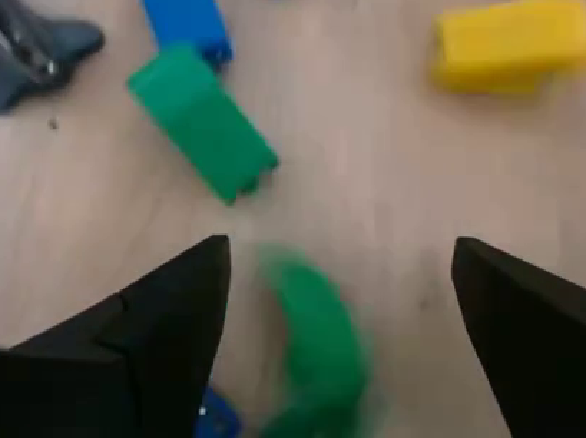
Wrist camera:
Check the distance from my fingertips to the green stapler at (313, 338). 21mm
